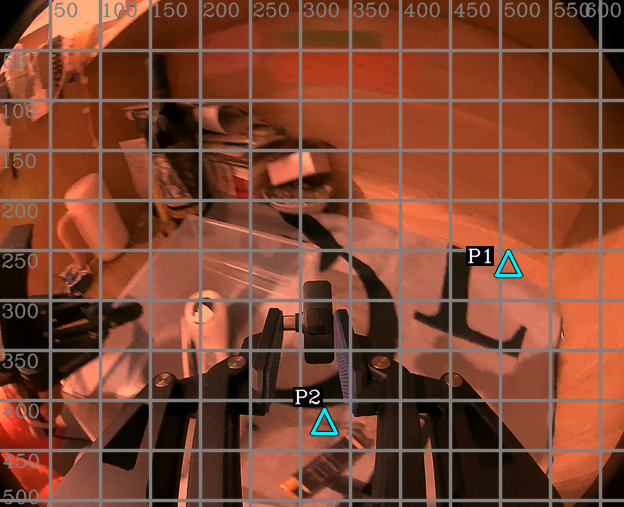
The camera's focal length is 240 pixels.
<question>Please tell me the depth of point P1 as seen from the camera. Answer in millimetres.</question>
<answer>It's about 307mm away.</answer>
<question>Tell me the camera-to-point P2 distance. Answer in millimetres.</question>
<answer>179mm.</answer>
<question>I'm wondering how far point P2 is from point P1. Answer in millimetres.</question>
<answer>About 383mm apart.</answer>
